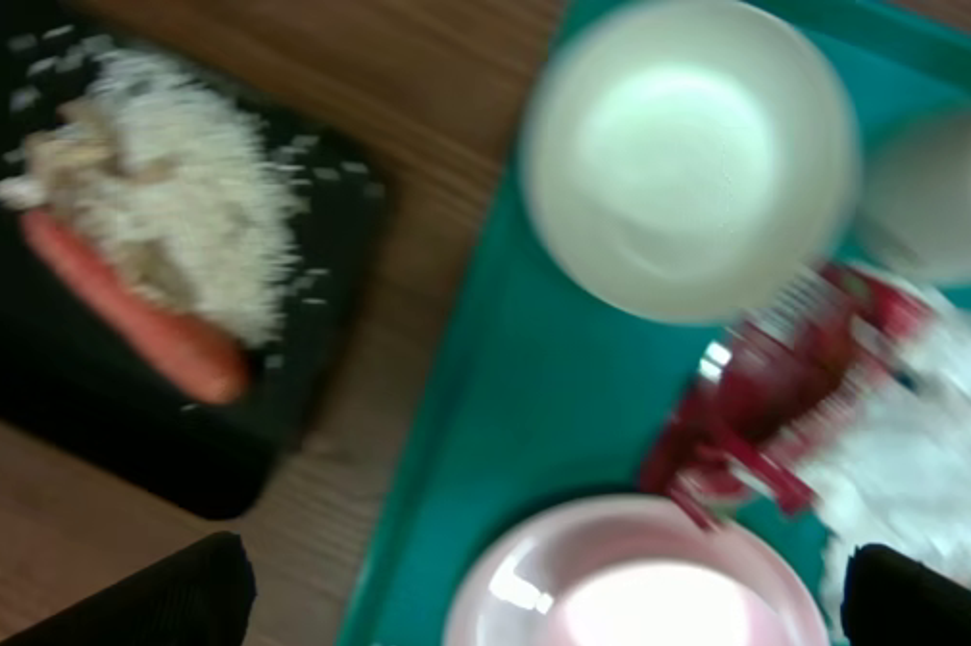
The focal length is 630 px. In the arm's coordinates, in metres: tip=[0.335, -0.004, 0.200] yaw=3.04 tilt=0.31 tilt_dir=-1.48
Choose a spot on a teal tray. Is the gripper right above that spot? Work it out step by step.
Teal tray: pixel (537, 425)
Where the gripper would land: (574, 353)
Gap right in the image ≈ -0.017 m
Gap up in the image ≈ -0.037 m
Image right, in the arm's axes = (cos(yaw), sin(yaw)) = (cos(3.04), sin(3.04)) = (-0.995, 0.101)
Image up, in the arm's axes = (-sin(yaw), cos(yaw)) = (-0.101, -0.995)
Move = gap right · image right + gap up · image up = -0.017 · (-0.995, 0.101) + (-0.037) · (-0.101, -0.995) = (0.021, 0.035) m
Goal = tip + move = (0.335, -0.004) + (0.021, 0.035) = (0.356, 0.031) m
Length of the move = √(0.021² + 0.035²) = 0.041 m
Lined up (within 0.02 m)? 0.041 ≥ 0.02, so no
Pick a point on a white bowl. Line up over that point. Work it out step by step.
White bowl: pixel (691, 152)
Where the gripper would land: (574, 353)
Gap right in the image ≈ 0.050 m
Gap up in the image ≈ 0.091 m
Image right, in the arm's axes = (cos(yaw), sin(yaw)) = (cos(3.04), sin(3.04)) = (-0.995, 0.101)
Image up, in the arm's axes = (-sin(yaw), cos(yaw)) = (-0.101, -0.995)
Move = gap right · image right + gap up · image up = 0.050 · (-0.995, 0.101) + 0.091 · (-0.101, -0.995) = (-0.059, -0.085) m
Goal = tip + move = (0.335, -0.004) + (-0.059, -0.085) = (0.276, -0.089) m
Length of the move = √((-0.059)² + (-0.085)²) = 0.103 m
Lined up already (within 0.02 m)? 0.103 ≥ 0.02, so no
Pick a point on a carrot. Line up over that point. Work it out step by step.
Carrot: pixel (177, 343)
Where the gripper would land: (574, 353)
Gap right in the image ≈ -0.182 m
Gap up in the image ≈ 0.005 m
Image right, in the arm's axes = (cos(yaw), sin(yaw)) = (cos(3.04), sin(3.04)) = (-0.995, 0.101)
Image up, in the arm's axes = (-sin(yaw), cos(yaw)) = (-0.101, -0.995)
Move = gap right · image right + gap up · image up = -0.182 · (-0.995, 0.101) + 0.005 · (-0.101, -0.995) = (0.181, -0.023) m
Goal = tip + move = (0.335, -0.004) + (0.181, -0.023) = (0.516, -0.027) m
Length of the move = √(0.181² + (-0.023)²) = 0.182 m
Lined up already (within 0.02 m)? 0.182 ≥ 0.02, so no
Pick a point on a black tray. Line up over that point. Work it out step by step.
Black tray: pixel (29, 358)
Where the gripper would land: (574, 353)
Gap right in the image ≈ -0.285 m
Gap up in the image ≈ -0.009 m
Image right, in the arm's axes = (cos(yaw), sin(yaw)) = (cos(3.04), sin(3.04)) = (-0.995, 0.101)
Image up, in the arm's axes = (-sin(yaw), cos(yaw)) = (-0.101, -0.995)
Move = gap right · image right + gap up · image up = -0.285 · (-0.995, 0.101) + (-0.009) · (-0.101, -0.995) = (0.284, -0.020) m
Goal = tip + move = (0.335, -0.004) + (0.284, -0.020) = (0.619, -0.024) m
Length of the move = √(0.284² + (-0.020)²) = 0.285 m
Lined up already (within 0.02 m)? 0.285 ≥ 0.02, so no
